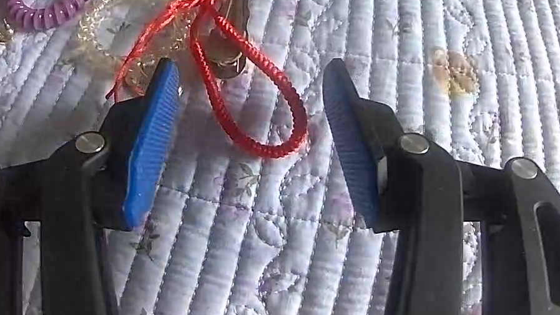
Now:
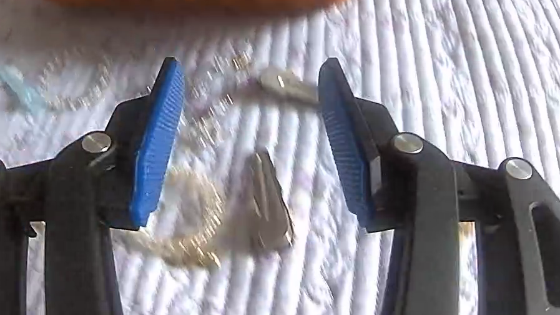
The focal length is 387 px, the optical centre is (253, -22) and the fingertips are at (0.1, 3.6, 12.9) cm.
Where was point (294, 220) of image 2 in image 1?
[269, 44]
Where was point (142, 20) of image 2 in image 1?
out of view
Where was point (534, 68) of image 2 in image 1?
out of view
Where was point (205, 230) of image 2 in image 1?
[164, 48]
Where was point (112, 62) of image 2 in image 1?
out of view
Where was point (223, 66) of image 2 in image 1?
out of view
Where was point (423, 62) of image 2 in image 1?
out of view
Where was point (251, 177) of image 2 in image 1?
out of view
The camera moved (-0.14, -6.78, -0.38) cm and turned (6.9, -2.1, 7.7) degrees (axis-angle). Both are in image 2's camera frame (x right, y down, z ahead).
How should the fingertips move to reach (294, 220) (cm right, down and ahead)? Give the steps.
In image 1: (269, 44)
Lens distortion: too large to triangulate
Estimated depth ≈ 15.1 cm
Right of the camera ≈ 1.9 cm
Down from the camera ≈ 11.1 cm
Offset = (right, down, depth) − fingertips = (1.9, 11.1, 15.1) − (0.1, 3.6, 12.9) = (1.8, 7.5, 2.2) cm
Would the fingertips close on that exact spot? no
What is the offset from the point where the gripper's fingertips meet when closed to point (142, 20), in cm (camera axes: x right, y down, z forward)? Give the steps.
In image 1: out of view, so can't triangulate
Estimated depth ≈ 27.4 cm
Right of the camera ≈ -8.1 cm
Down from the camera ≈ 3.1 cm
Offset = (right, down, depth) − fingertips = (-8.1, 3.1, 27.4) − (0.1, 3.6, 12.9) = (-8.2, -0.5, 14.5) cm
Would the fingertips close on that exact spot? no
